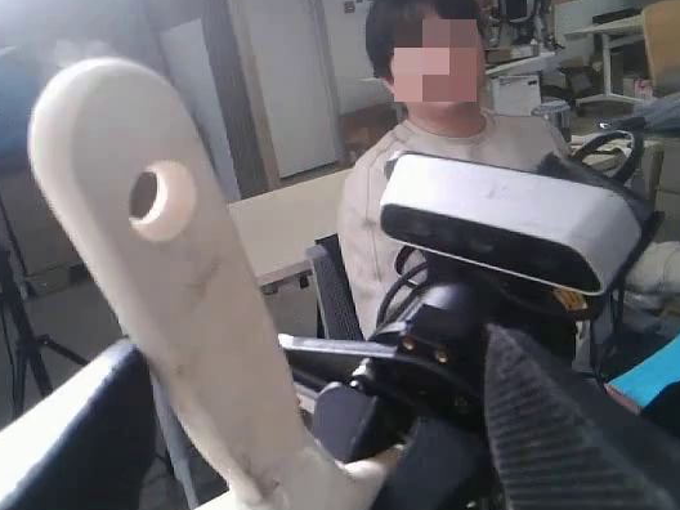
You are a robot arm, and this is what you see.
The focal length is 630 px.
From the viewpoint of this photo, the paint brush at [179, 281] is one hundred eight millimetres away.
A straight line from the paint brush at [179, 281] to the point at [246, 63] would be three thousand three hundred seventy-eight millimetres long.
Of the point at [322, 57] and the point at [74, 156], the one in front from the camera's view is the point at [74, 156].
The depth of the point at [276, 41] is four thousand sixty-two millimetres.
